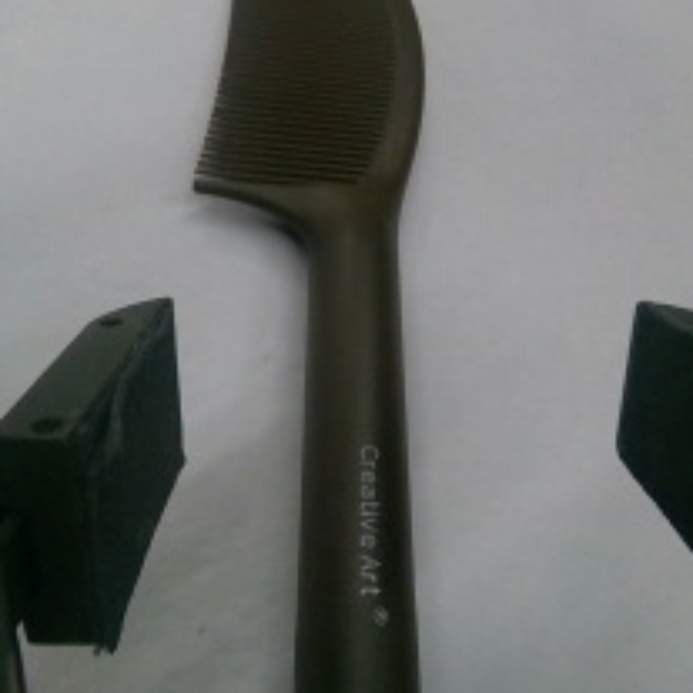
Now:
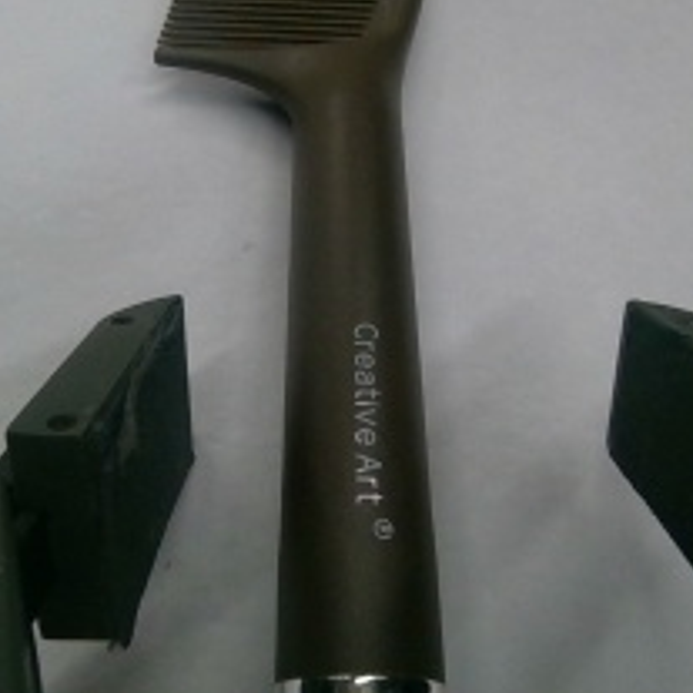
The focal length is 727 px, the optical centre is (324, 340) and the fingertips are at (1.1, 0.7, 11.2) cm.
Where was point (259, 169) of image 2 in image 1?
[277, 285]
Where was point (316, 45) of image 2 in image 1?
[327, 183]
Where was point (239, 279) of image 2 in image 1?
[259, 386]
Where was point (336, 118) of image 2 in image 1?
[344, 246]
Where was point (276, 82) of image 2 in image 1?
[292, 212]
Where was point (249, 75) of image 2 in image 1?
[269, 205]
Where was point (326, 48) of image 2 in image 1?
[335, 187]
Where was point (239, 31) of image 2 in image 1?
[262, 169]
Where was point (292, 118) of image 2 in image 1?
[305, 243]
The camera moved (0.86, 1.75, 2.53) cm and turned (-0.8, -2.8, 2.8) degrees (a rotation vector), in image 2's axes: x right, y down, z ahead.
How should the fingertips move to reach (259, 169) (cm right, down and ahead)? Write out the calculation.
In image 1: (277, 285)
Lens distortion: small
Without the rotation = (277, 285) rotated by (0.8, 2.8, -2.8) degrees = (310, 276)
Parallax in y = 276 - 169 = 107 px
Pixels from centre = 276 - 340 = -64 px
Depth = (focal length × move down - pixels from centre × move ahead) / parallax = (727 × 1.75 - (-64) × 2.53) / 107 = (1272.25 - (-161.92)) / 107 = 1434.17 / 107 = 13.4 cm
Right of the camera = (x - centre x) × depth / focal length = (259 - 324) × 13.4 / 727 = -1.2 cm
Down from the camera = (y - centre y) × depth / focal length = (169 - 340) × 13.4 / 727 = -3.2 cm
From the fingertips = (right, down, depth) - fingertips = (-1.2, -3.2, 13.4) - (1.1, 0.7, 11.2) = (-2.3, -3.9, 2.2) cm
Between the fingers? no
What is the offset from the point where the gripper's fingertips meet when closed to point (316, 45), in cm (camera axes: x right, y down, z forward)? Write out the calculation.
In image 1: (327, 183)
Lens distortion: small
Without the rotation = (327, 183) rotated by (0.8, 2.8, -2.8) degrees = (355, 171)
Parallax in y = 171 - 45 = 126 px
Pixels from centre = 171 - 340 = -169 px
Depth = (focal length × move down - pixels from centre × move ahead) / parallax = (727 × 1.75 - (-169) × 2.53) / 126 = (1272.25 - (-427.57)) / 126 = 1699.82 / 126 = 13.5 cm
Right of the camera = (x - centre x) × depth / focal length = (316 - 324) × 13.5 / 727 = -0.1 cm
Down from the camera = (y - centre y) × depth / focal length = (45 - 340) × 13.5 / 727 = -5.5 cm
From the fingertips = (right, down, depth) - fingertips = (-0.1, -5.5, 13.5) - (1.1, 0.7, 11.2) = (-1.2, -6.2, 2.3) cm
Between the fingers? no
